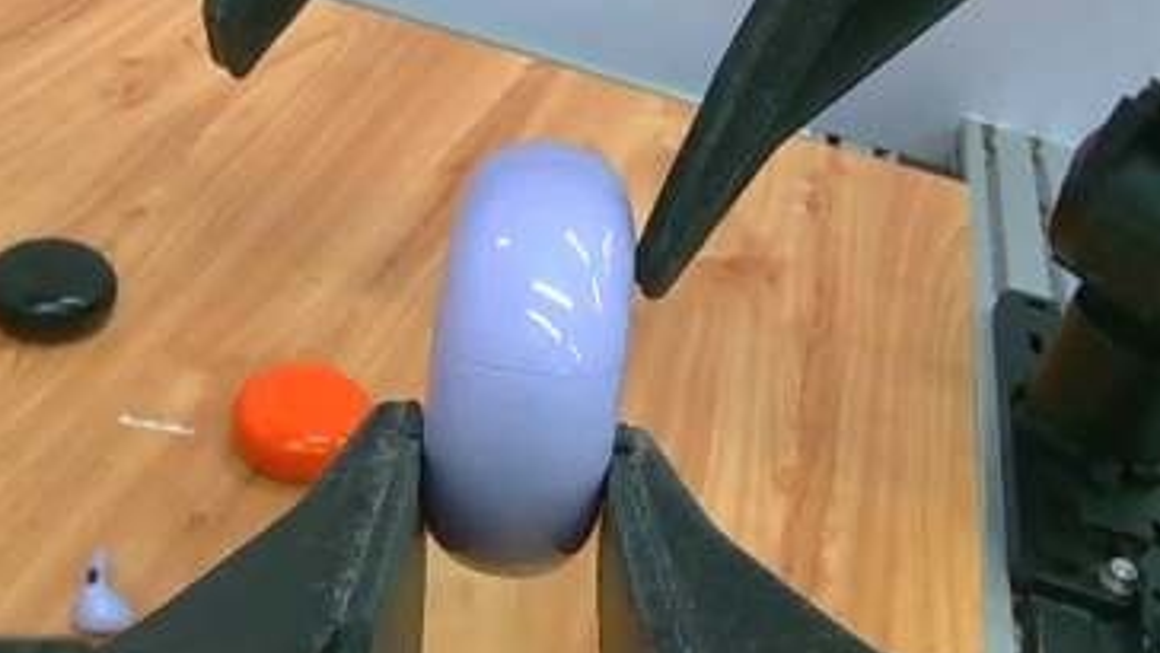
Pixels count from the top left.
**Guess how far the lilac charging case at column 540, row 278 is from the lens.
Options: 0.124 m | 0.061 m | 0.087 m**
0.124 m

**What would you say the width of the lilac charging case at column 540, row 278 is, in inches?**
0.7 in.

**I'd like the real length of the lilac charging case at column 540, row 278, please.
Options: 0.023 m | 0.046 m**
0.046 m

